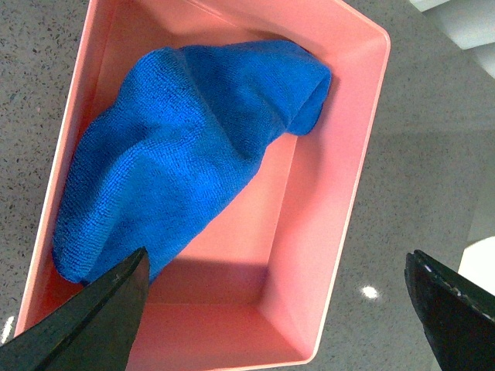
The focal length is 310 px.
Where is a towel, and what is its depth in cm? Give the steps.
Pixel: (162, 161)
Edge pixels: (119, 93), (226, 205)
Size in pixels = √((226 − 119)² + (205 − 93)²) = 155 px
Physical size ≈ 11.6 cm
Depth = focal length × physical size ÷ size in pixels = 310 × 11.6 ÷ 155 = 23.2 cm
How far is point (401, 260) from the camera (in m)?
0.489
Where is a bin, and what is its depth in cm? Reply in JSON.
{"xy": [240, 303], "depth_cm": 35.5}
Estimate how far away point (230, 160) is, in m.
0.238
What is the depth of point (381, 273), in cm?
46.8
